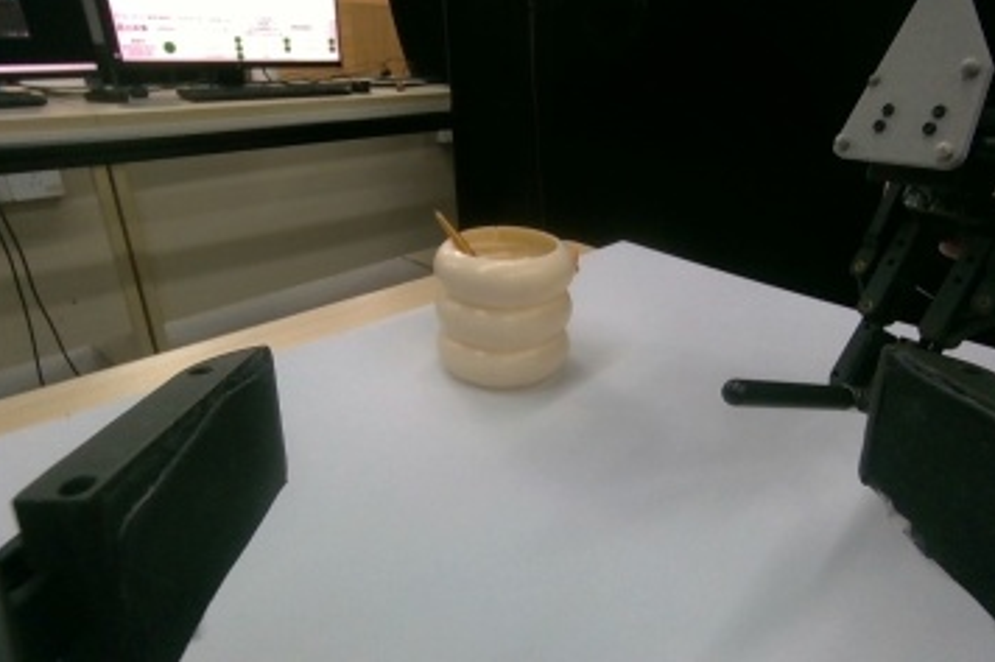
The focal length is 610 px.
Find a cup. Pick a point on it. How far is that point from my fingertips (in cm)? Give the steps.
Where the fingertips would meet: pixel (560, 367), depth ≈ 11.4 cm
Cup: pixel (504, 305), depth ≈ 41.7 cm
Ahead = object depth − fingertip depth = 41.7 − 11.4 = 30.3 cm
Right of the fingertips ≈ -1.3 cm
Down from the fingertips ≈ -2.2 cm
Total distance = √(ahead² + right² + down²) = √(30.3² + (-1.3)² + (-2.2)²) = 30.4 cm
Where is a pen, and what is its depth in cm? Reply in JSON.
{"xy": [789, 398], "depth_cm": 26.3}
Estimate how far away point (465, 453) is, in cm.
38.1
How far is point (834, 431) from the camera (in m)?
0.410
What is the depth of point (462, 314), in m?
0.430
